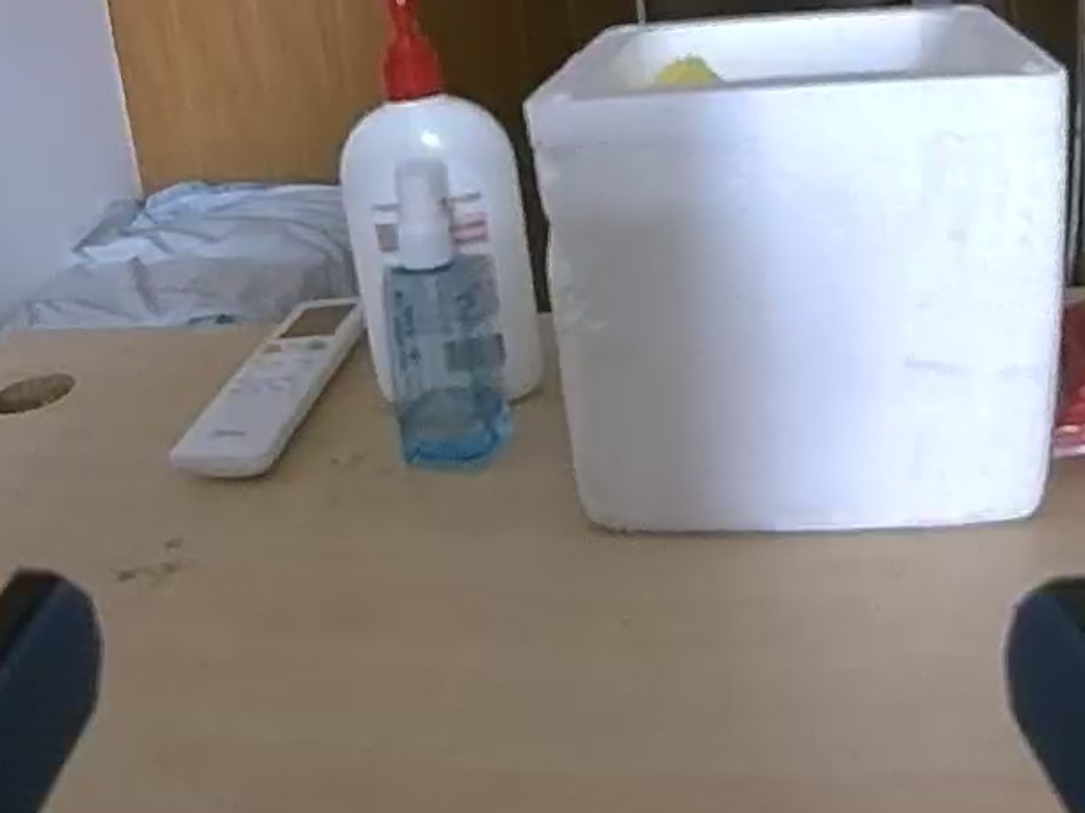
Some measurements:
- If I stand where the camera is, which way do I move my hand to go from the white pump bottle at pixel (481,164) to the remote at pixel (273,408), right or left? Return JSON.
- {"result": "left"}
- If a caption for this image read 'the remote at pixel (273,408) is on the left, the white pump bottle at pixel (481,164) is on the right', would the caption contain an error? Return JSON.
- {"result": "no"}
